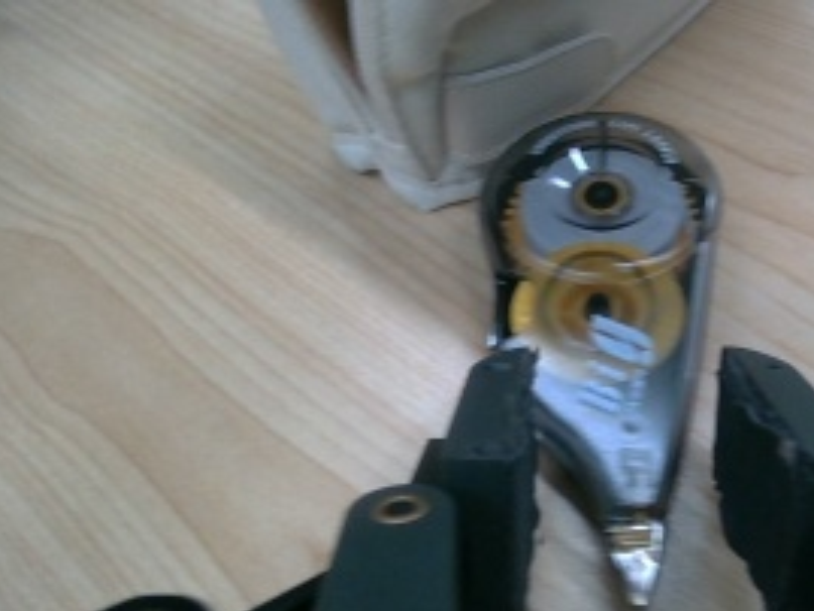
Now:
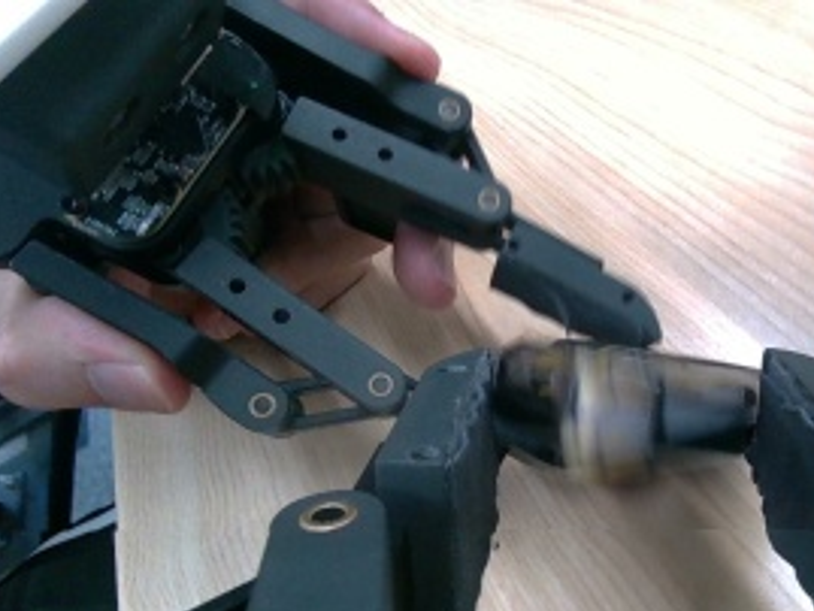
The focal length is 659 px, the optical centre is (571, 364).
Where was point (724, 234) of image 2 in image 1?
[223, 106]
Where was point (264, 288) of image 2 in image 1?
out of view
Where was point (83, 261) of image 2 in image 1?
out of view
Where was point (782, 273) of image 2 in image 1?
[277, 136]
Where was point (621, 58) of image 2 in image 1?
out of view
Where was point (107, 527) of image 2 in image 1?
out of view
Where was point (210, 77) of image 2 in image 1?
out of view
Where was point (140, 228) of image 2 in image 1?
out of view
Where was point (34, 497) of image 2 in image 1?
out of view
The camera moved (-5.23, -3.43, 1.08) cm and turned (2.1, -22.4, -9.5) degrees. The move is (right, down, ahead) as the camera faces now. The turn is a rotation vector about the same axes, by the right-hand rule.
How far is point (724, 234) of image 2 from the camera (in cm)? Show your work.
In image 1: (223, 106)
Lens distortion: small
With the camera's turn undone = (223, 106) rotated by (-2.1, 22.4, 9.5) degrees = (548, 130)
Parallax in x = 548 − 724 = -176 px
Pixels from centre = 548 − 571 = -23 px
Depth = (focal length × move right − pixels from centre × move ahead) / parallax = (659 × (-5.23) − (-23) × 1.08) / (-176) = (-3446.57 − (-24.84)) / (-176) = -3421.73 / (-176) = 19.4 cm
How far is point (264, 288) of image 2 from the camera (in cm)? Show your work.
In image 1: out of view, so can't triangulate
Estimated depth ≈ 13.2 cm
